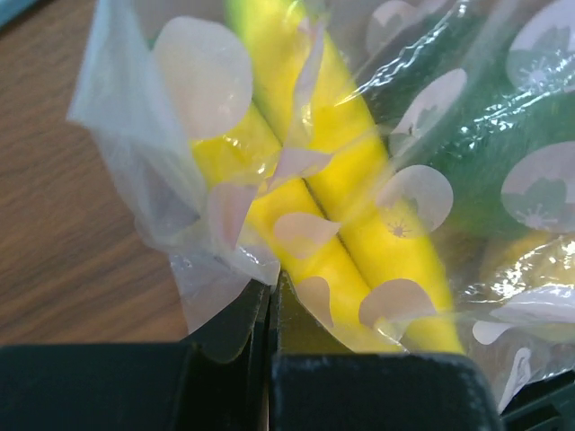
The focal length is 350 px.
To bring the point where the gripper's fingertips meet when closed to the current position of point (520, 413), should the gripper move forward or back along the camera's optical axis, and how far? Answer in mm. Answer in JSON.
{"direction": "forward", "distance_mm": 126}

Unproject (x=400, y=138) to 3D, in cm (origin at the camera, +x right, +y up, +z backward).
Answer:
(4.6, 3.4, -14.9)

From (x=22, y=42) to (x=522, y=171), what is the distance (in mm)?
211

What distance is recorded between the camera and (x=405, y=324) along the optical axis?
15.9 centimetres

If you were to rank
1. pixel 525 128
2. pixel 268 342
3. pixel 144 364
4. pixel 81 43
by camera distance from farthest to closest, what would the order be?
pixel 525 128
pixel 81 43
pixel 268 342
pixel 144 364

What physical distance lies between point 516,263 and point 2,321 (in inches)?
10.12

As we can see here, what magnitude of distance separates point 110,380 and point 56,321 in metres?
0.186

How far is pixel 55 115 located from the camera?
14.1cm

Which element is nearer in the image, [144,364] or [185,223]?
[144,364]

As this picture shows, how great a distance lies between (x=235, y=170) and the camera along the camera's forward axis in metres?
0.143

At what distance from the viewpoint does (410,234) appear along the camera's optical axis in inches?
5.94

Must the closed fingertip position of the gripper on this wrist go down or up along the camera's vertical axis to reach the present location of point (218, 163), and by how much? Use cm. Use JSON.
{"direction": "up", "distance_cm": 4.7}

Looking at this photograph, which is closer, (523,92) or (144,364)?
(144,364)

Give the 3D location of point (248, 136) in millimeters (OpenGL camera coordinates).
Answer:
(-18, 33, -140)

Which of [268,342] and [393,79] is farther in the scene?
[393,79]

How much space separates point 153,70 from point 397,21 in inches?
3.83

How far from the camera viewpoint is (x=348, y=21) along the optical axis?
135mm

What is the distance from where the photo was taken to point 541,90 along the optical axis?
0.149 metres

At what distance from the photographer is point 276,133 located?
0.463ft

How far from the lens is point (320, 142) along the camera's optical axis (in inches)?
5.61

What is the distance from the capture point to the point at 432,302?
16.2cm

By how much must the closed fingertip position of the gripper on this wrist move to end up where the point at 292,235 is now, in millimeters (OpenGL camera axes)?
(8, 17, 6)

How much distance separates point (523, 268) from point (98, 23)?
21.3 cm

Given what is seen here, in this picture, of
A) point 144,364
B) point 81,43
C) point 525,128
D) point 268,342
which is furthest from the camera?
point 525,128

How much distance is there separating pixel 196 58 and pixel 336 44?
0.178 ft

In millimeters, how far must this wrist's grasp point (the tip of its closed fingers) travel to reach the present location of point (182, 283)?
58

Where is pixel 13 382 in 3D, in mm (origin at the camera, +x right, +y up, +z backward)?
(-25, -15, -31)
